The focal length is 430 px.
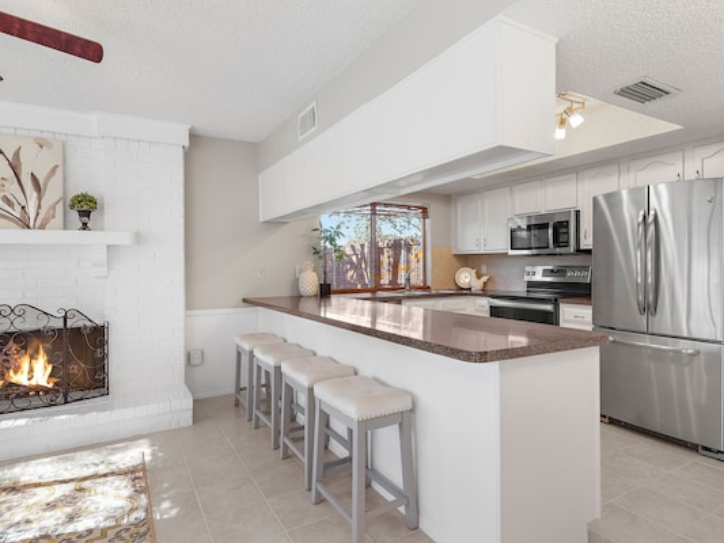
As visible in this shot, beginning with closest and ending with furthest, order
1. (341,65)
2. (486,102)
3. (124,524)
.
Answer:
(486,102), (124,524), (341,65)

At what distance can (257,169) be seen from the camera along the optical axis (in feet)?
14.8

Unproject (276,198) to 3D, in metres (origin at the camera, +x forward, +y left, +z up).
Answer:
(4.06, 0.80, 0.68)

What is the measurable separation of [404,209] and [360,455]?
13.4 ft

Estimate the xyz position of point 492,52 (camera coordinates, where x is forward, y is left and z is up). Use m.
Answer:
(1.71, -0.51, 0.87)

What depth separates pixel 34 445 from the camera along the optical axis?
302 cm

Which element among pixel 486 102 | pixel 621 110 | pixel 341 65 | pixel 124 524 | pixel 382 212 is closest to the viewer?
pixel 486 102

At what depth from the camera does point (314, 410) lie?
2637 mm

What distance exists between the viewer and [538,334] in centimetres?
203

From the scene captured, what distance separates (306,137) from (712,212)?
2.87m

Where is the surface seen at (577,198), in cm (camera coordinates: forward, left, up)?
(432, -214, 72)

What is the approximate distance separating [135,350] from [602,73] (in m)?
3.95

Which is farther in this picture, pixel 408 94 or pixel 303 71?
pixel 303 71

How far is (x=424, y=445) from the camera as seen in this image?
212cm

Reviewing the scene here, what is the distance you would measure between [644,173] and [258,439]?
3.86m

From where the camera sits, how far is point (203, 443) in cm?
318

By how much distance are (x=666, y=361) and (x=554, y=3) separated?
2654 mm

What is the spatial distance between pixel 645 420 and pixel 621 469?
69 centimetres

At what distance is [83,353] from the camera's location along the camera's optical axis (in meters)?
3.60

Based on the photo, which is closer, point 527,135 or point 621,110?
point 527,135

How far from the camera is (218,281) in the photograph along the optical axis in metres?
4.32

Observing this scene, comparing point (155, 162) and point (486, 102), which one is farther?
point (155, 162)

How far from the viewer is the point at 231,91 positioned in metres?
3.17
